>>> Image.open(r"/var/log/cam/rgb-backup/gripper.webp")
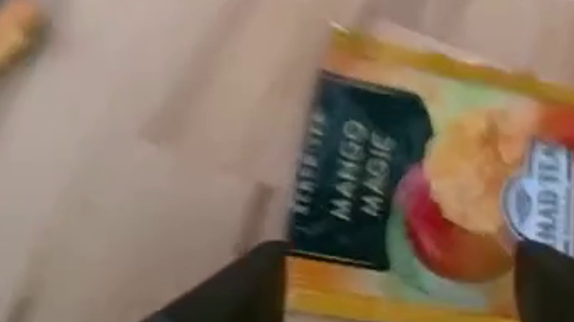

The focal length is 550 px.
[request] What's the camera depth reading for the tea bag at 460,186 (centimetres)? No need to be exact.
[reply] 13 cm
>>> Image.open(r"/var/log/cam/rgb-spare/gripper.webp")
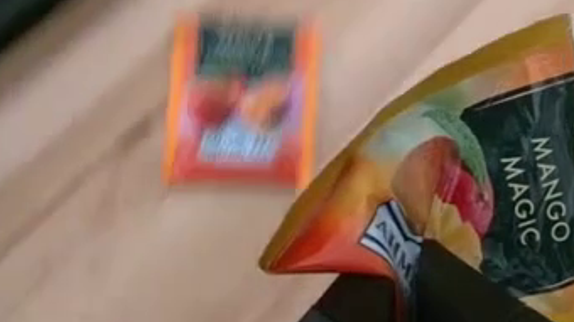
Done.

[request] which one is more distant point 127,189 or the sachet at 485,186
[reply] point 127,189
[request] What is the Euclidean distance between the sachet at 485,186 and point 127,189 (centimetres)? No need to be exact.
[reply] 17 cm
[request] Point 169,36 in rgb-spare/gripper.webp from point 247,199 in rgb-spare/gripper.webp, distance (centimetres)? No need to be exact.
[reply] 8 cm
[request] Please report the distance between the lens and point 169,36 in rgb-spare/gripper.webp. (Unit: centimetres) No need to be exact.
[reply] 25 cm
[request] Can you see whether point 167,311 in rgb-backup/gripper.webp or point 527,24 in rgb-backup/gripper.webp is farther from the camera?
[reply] point 527,24 in rgb-backup/gripper.webp
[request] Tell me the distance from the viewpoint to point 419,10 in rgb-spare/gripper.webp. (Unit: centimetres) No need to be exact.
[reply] 25 cm
